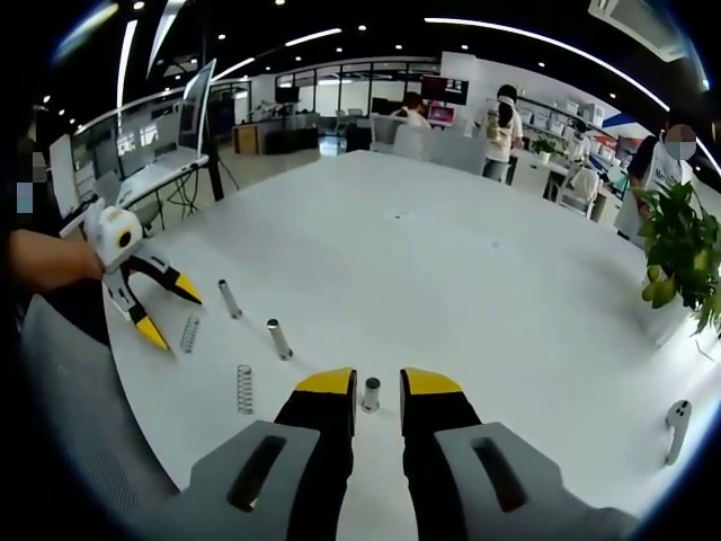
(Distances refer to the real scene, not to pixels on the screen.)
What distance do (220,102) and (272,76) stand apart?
159.3 centimetres

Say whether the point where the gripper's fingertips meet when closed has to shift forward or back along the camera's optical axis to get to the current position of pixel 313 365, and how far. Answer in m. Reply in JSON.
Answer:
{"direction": "forward", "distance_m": 0.107}

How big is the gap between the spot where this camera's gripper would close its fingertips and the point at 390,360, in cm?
12.6

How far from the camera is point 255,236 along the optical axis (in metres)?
0.433

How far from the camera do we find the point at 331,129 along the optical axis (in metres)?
5.190

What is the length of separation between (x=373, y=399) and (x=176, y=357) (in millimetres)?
247

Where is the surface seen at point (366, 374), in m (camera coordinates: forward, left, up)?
(0.228, 0.004, -0.113)

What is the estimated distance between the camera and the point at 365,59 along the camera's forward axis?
4.191 m

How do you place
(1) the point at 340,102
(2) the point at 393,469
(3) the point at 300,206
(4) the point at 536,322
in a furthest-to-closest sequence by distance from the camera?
(1) the point at 340,102 > (3) the point at 300,206 > (4) the point at 536,322 > (2) the point at 393,469

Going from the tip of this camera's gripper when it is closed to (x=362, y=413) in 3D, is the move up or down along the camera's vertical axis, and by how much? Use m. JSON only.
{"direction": "down", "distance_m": 0.077}

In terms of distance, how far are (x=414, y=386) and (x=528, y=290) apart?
13.83 inches

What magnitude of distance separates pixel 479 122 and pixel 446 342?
2.584 meters

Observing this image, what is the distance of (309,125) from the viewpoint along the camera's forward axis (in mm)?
4849

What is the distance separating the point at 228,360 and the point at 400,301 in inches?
9.07

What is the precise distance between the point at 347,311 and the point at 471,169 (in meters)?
0.940

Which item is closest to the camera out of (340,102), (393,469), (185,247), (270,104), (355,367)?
(393,469)

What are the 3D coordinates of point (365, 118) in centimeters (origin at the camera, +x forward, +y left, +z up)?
(458.1, 10.1, 323.2)

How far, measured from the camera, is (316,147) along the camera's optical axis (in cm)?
479.1

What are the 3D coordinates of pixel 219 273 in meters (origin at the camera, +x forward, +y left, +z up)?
(0.339, 0.250, -0.013)

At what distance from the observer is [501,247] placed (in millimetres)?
442

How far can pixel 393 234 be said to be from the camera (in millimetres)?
454

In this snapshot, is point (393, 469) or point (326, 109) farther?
point (326, 109)

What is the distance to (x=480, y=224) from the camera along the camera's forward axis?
51.7cm

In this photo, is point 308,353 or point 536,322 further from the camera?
point 536,322

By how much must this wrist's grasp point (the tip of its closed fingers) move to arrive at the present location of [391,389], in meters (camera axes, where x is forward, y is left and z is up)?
(0.090, -0.017, -0.062)

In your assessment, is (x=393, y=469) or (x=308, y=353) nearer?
(x=393, y=469)

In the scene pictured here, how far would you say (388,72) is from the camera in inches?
168.76
